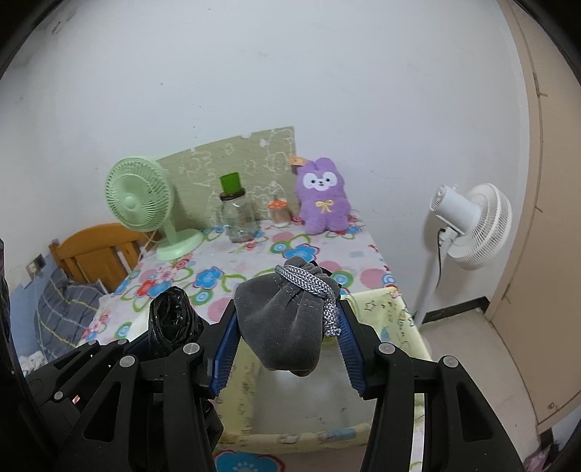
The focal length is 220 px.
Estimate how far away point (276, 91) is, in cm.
52.0
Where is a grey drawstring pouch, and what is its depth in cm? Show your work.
Position in the image: (285, 318)
Edges: (246, 343), (339, 295)
Size in pixels = sqrt((339 - 246)^2 + (343 - 295)^2) = 105 px
Actual size: about 5.0 cm
Depth = focal length * actual size / size in pixels = 220 * 5.0 / 105 = 10.5 cm
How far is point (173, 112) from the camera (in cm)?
54.0
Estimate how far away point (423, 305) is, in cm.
74.6
